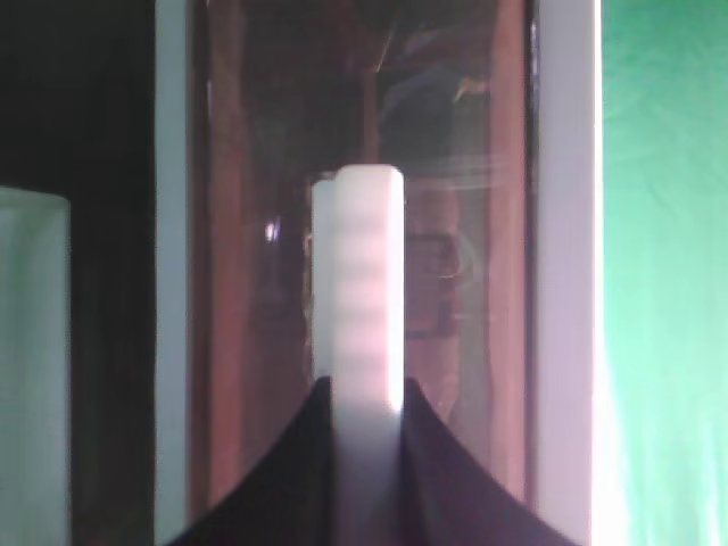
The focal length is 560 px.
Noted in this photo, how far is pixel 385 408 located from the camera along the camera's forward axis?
0.312 feet

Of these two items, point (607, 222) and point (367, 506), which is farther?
point (607, 222)

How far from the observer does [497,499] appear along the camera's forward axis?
0.074 meters

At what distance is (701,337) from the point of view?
1.075 feet

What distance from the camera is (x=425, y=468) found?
0.270ft

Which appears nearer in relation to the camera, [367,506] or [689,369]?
[367,506]

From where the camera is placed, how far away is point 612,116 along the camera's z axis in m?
0.331

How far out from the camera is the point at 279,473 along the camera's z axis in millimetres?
79

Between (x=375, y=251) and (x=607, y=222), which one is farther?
(x=607, y=222)

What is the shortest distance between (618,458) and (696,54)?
0.798 ft

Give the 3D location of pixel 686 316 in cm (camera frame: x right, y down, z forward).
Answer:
(18.7, 3.7, 32.8)

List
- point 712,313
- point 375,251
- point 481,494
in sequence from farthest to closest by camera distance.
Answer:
point 712,313
point 375,251
point 481,494

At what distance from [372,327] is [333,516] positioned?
0.032 m

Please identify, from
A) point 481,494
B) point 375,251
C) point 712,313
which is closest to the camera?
point 481,494

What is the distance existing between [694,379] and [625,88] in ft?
0.576

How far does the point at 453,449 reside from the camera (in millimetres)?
87

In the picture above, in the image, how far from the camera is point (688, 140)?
12.84 inches

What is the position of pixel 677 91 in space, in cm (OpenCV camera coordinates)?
(18.1, -9.4, 32.7)

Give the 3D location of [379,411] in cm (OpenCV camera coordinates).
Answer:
(0.2, 2.7, 9.5)

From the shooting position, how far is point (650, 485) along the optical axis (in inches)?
13.34
